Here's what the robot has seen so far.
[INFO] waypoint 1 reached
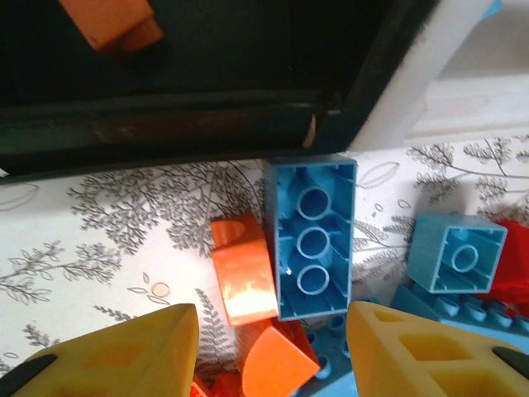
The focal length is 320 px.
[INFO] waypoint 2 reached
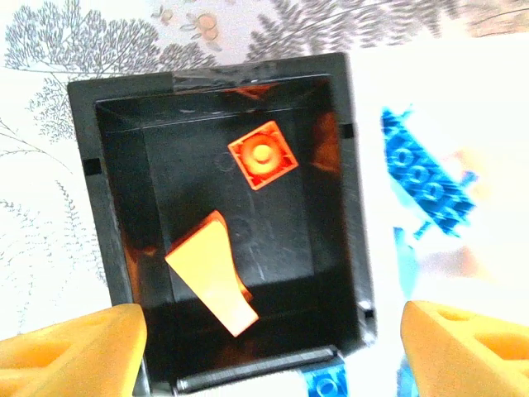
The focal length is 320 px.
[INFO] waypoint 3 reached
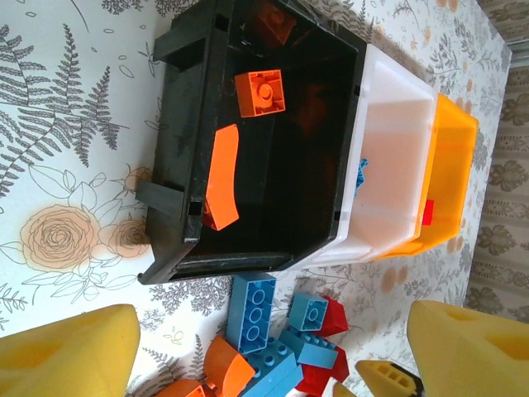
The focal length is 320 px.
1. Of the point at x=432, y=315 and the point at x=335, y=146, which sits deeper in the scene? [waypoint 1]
the point at x=432, y=315
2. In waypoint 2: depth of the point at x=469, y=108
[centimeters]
22 cm
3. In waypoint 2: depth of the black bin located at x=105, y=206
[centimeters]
13 cm
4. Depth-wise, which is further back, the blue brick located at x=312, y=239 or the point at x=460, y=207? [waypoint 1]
the point at x=460, y=207
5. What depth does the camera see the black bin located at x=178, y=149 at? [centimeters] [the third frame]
18 cm
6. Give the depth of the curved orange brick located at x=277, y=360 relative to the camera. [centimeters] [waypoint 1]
12 cm
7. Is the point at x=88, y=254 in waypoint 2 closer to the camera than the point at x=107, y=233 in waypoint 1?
no
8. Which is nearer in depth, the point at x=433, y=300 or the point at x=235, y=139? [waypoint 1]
the point at x=235, y=139
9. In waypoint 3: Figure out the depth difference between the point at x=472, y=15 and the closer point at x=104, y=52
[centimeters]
31 cm
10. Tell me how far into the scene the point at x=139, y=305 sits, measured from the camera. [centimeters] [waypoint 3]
23 cm
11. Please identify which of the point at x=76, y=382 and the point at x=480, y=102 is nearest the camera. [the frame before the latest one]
the point at x=76, y=382
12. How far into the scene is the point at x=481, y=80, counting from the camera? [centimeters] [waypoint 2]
20 cm
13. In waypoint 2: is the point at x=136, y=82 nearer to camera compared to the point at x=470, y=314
no
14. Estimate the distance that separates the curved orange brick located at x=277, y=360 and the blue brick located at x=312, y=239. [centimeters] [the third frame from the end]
5 cm
